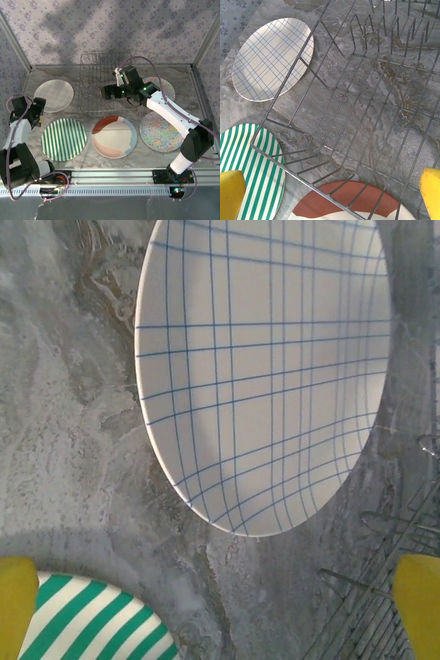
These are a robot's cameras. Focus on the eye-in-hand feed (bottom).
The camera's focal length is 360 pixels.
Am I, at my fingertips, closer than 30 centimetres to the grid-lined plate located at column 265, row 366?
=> Yes.
